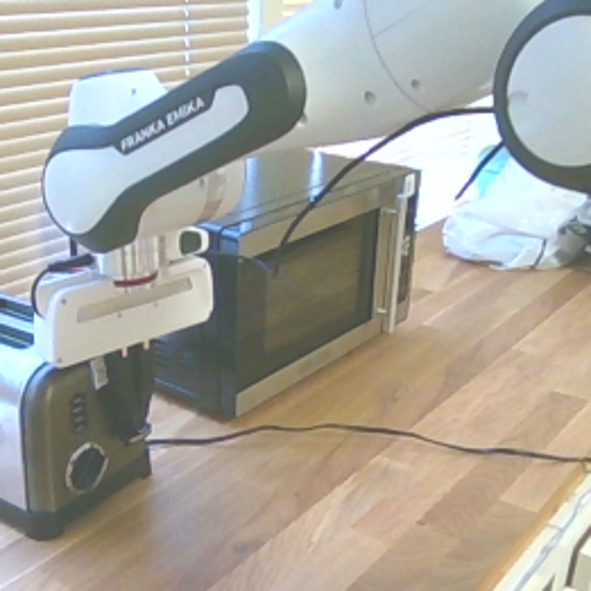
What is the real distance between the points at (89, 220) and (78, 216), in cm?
1.0
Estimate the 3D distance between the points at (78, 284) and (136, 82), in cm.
18.4
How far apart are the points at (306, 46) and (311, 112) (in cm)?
4.0
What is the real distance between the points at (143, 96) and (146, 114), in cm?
14.6
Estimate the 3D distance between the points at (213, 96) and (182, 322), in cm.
35.2
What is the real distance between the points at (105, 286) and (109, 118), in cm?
15.2
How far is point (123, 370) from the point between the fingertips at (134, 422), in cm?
7.0
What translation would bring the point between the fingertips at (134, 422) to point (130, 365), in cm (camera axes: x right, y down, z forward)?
-0.1, -5.7, -4.2
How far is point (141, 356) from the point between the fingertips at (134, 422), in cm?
7.6
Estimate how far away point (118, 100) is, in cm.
78.4
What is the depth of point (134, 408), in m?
0.936
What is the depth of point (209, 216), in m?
0.777
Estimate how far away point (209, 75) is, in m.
0.605
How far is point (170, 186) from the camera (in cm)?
65.4
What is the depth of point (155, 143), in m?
0.644
